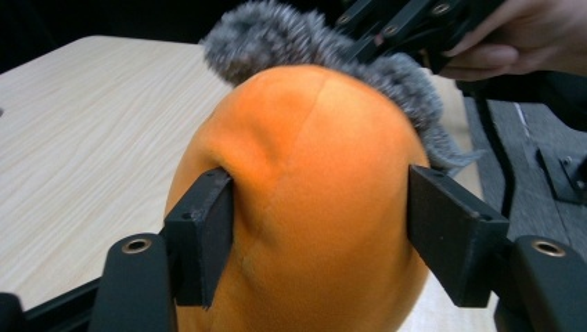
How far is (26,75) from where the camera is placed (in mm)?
410

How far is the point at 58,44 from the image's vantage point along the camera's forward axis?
49.23 inches

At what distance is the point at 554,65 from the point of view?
0.679 feet

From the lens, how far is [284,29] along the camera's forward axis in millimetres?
129

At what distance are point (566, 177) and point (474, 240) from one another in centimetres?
142.6

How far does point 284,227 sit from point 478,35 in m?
0.15

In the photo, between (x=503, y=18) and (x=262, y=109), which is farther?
(x=503, y=18)

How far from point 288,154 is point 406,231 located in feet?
0.14

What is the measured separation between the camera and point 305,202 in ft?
0.25

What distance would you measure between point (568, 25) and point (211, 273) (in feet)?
0.76

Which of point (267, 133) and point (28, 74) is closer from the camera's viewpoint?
point (267, 133)

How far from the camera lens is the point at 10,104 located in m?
0.35

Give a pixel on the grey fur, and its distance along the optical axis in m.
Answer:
[291, 36], 0.129 m

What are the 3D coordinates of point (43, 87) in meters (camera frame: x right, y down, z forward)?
(-0.322, -0.101, 0.383)

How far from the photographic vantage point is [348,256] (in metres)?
0.08

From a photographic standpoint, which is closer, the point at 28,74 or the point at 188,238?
the point at 188,238

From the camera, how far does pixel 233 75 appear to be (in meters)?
0.14

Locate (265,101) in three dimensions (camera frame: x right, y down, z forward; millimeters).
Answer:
(-8, -18, 85)

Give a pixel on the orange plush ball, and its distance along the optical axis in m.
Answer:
(305, 201), 0.077 m
